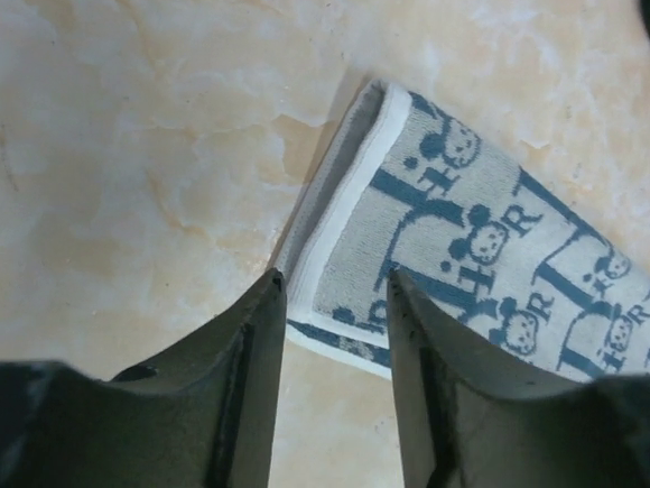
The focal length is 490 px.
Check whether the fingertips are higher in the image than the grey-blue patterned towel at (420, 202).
No.
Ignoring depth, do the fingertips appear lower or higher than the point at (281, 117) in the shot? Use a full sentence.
The fingertips are lower in the shot.
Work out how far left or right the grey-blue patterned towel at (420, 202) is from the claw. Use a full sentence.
Lining my fingers up with the grey-blue patterned towel at (420, 202) takes a sideways move of 4.2 centimeters to the right.
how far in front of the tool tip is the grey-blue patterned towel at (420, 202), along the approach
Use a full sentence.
Moving straight along its axis, the tool tip reaches the level of the grey-blue patterned towel at (420, 202) after 7.8 centimeters.
